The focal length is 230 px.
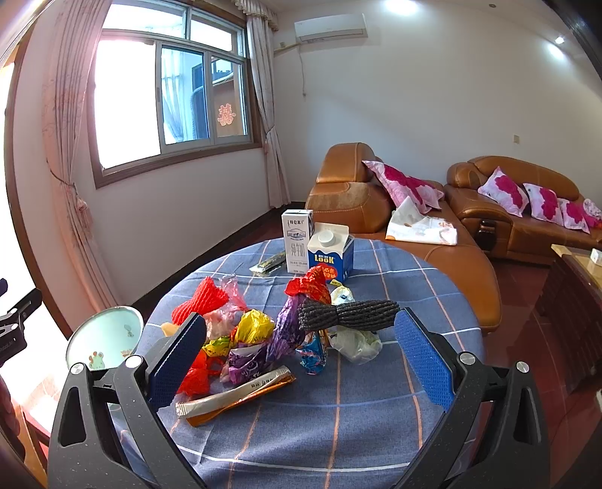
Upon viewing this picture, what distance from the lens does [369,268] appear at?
1.570 feet

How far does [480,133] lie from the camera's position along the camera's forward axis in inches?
67.81

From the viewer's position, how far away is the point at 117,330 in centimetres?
40.8

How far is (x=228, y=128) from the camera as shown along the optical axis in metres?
2.040

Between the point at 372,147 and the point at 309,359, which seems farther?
the point at 372,147

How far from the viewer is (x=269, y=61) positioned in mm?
2030

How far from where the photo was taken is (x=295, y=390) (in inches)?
9.71

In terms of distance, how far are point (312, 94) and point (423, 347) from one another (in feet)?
9.342

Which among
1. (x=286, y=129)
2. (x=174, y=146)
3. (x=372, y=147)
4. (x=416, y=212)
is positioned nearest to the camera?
(x=416, y=212)

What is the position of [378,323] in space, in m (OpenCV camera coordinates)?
(0.096, 0.092, 0.256)

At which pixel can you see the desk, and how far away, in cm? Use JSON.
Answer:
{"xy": [338, 432], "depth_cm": 18.2}

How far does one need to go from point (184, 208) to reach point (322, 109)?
1.864 meters

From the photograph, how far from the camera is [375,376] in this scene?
0.249m

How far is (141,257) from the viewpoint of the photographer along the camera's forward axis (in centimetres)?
126.7

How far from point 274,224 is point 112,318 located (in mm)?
2247

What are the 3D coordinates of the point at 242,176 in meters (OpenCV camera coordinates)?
(-0.551, -0.700, 2.193)

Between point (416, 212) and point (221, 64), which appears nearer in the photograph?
point (416, 212)

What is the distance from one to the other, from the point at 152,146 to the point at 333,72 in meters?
2.072
